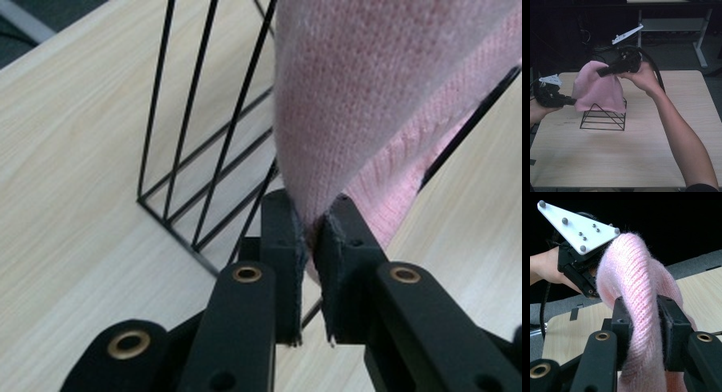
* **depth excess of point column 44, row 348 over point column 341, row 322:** 16.2 cm
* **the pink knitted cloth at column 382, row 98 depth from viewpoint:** 7.4 cm
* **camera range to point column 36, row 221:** 28.6 cm
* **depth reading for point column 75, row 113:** 33.2 cm
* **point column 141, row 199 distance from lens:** 28.8 cm
